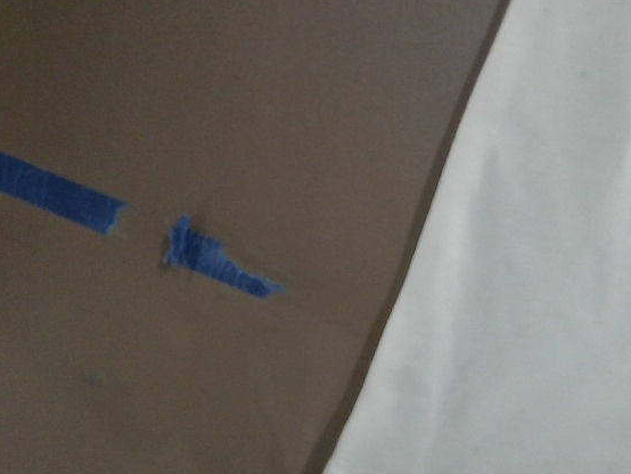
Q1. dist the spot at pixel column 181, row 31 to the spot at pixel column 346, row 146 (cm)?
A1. 5.5 cm.

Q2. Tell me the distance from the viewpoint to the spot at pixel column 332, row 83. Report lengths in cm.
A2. 14.6 cm.

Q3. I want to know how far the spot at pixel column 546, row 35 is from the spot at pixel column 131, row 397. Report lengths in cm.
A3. 15.4 cm.

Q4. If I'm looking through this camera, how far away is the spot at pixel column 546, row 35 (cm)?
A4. 14.6 cm.

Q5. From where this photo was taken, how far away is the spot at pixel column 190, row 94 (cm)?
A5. 14.6 cm.

